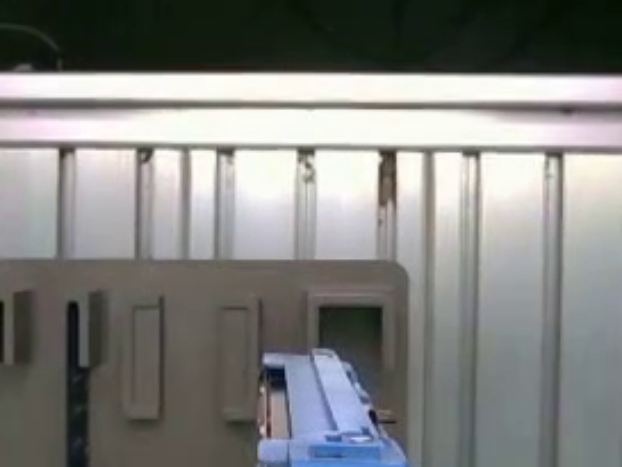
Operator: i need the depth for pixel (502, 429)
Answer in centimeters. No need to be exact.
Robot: 44 centimetres
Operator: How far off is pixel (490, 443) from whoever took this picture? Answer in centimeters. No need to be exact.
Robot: 44 centimetres
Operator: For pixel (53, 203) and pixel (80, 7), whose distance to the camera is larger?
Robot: pixel (80, 7)
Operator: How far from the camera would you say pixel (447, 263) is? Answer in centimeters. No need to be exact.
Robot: 44 centimetres
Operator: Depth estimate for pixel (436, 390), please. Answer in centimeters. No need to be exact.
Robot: 44 centimetres
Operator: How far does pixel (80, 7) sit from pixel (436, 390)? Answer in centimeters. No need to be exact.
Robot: 103 centimetres
